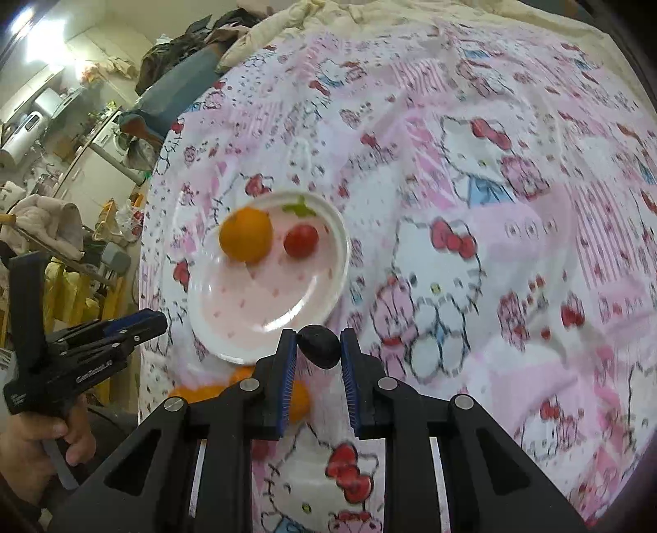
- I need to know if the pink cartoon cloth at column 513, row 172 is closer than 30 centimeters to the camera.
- yes
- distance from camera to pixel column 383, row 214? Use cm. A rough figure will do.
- 24 centimeters
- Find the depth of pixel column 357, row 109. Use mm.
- 333 millimeters
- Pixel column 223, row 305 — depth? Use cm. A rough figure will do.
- 28 centimeters
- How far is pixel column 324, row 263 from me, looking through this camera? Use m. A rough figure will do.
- 0.25 meters
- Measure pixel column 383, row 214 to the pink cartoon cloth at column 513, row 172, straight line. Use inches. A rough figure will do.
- 6 inches
